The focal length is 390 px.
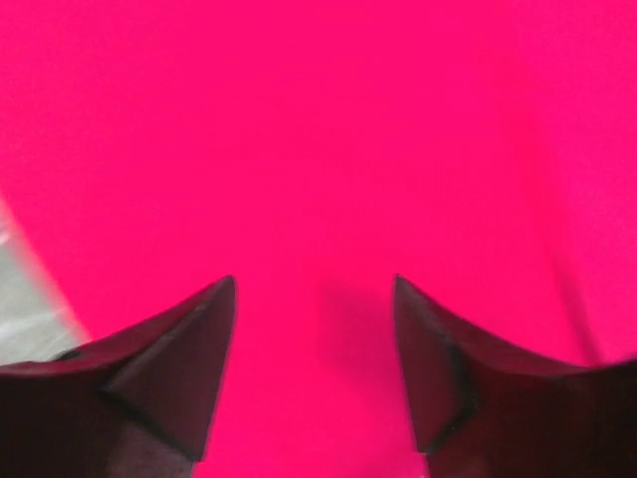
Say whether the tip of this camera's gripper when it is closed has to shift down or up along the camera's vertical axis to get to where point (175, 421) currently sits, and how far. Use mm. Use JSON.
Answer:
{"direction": "down", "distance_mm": 25}

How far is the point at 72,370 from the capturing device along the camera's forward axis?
0.06 m

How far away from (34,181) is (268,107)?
0.409ft

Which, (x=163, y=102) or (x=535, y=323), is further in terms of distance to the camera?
(x=535, y=323)

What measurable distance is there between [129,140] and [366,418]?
8.18 inches

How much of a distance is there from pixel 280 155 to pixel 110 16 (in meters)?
0.10

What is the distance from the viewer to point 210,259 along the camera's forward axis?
0.21 metres

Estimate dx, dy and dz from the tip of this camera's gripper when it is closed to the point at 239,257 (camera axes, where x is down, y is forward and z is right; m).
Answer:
(-0.007, 0.065, -0.042)

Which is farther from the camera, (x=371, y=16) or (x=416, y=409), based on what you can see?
(x=371, y=16)

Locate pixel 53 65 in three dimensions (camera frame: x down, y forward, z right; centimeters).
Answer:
(-8.3, 18.7, -13.2)

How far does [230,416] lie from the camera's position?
23.1 centimetres

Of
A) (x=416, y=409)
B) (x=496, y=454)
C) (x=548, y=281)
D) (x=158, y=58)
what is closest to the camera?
(x=496, y=454)

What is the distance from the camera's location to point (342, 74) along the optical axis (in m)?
0.20

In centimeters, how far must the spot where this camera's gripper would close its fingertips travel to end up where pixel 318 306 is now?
7.8

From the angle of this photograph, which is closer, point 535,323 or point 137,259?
point 137,259

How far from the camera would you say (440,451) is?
85mm

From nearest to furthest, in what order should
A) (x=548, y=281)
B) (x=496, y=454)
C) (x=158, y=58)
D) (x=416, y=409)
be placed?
(x=496, y=454) < (x=416, y=409) < (x=158, y=58) < (x=548, y=281)

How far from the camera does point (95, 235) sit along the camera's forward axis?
8.06 inches

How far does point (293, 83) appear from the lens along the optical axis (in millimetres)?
199

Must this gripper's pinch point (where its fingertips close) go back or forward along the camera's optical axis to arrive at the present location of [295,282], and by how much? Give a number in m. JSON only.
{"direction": "forward", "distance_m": 0.071}

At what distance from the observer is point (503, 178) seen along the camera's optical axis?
8.63 inches

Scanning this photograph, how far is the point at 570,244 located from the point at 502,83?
4.08 inches

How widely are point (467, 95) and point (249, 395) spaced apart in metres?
0.21

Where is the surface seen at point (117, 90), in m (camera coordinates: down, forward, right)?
(-0.073, 0.192, -0.103)

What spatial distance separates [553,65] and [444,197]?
3.62 inches

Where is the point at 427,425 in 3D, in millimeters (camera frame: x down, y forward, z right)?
(46, 96, 25)

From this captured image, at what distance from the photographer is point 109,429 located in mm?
65
